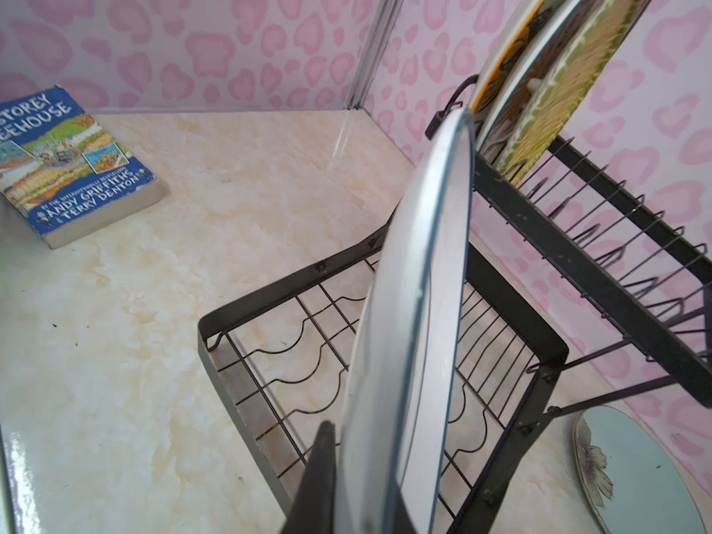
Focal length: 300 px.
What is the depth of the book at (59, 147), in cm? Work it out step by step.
Actual span: about 14.4 cm
Endpoints: (6, 199), (92, 117)
Apparent span = sqrt((92 - 6)^2 + (199 - 117)^2) = 119 px
Distance from the camera = focal length * actual span / apparent span = 300 * 14.4 / 119 = 36.3 cm
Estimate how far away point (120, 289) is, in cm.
32.8
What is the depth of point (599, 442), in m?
0.436
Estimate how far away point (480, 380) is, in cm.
42.8
